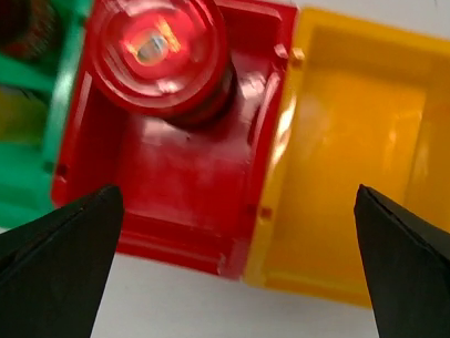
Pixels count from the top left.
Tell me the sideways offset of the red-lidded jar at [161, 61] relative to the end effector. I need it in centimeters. 3.7 to the left
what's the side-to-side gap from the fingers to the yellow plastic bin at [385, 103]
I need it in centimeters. 10.3 to the right
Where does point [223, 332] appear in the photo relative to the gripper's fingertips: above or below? below
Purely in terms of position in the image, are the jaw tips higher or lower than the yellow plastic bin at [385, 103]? lower
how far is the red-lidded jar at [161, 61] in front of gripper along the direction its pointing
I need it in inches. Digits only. 2.8
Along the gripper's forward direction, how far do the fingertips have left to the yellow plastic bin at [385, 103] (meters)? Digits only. 0.154
